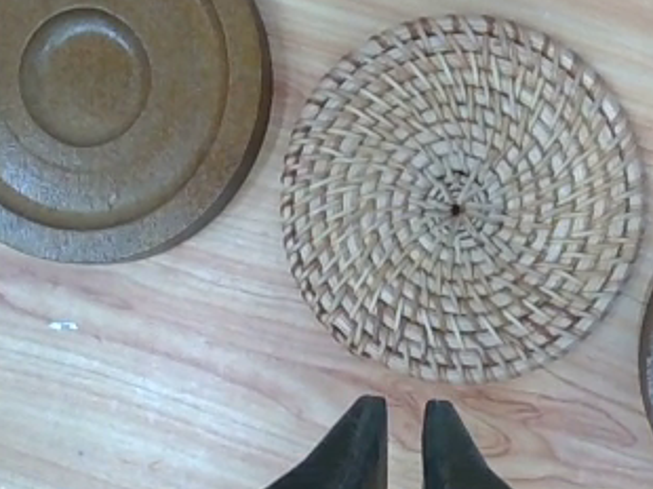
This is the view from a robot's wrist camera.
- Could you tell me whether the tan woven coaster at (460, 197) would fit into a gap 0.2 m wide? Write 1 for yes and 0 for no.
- 1
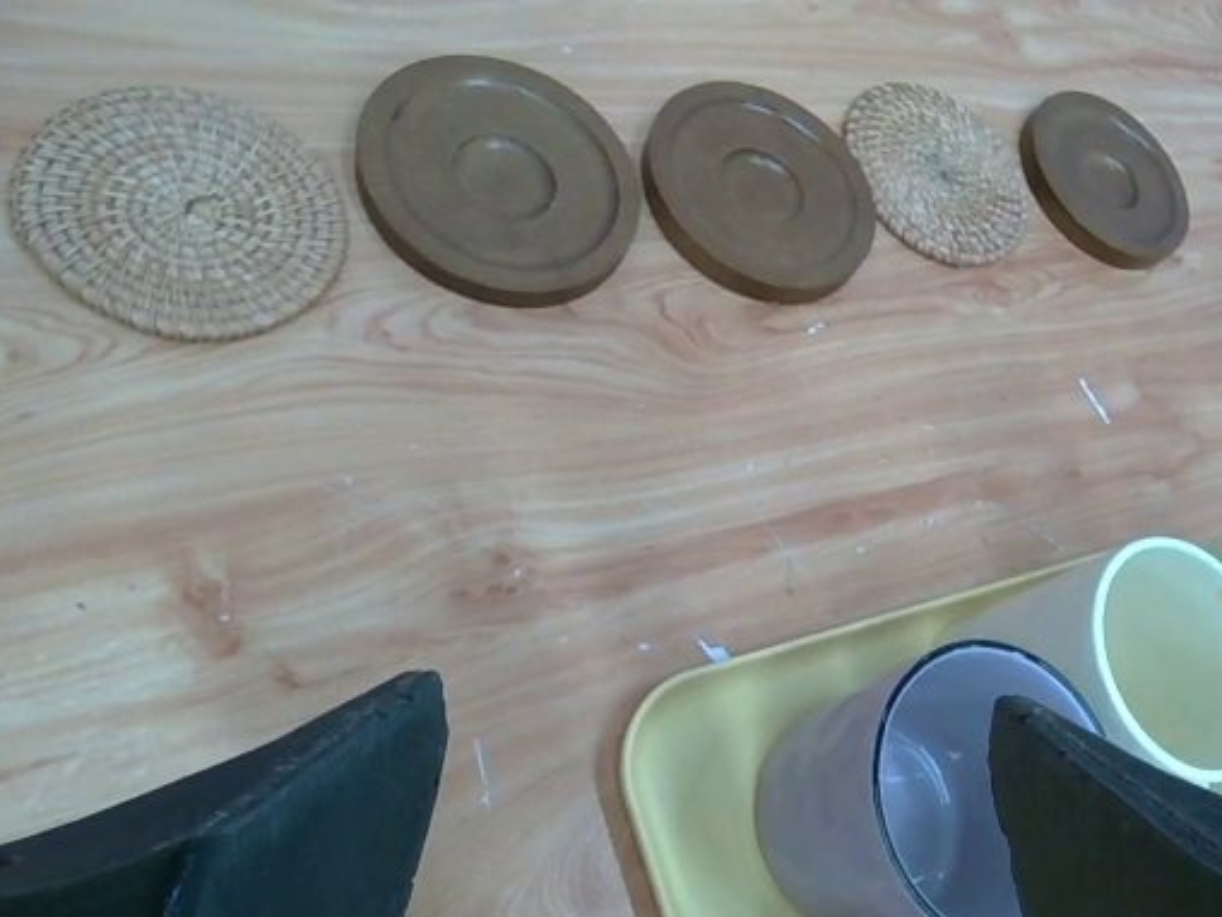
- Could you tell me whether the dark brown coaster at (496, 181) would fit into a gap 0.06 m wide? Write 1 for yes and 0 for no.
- 0
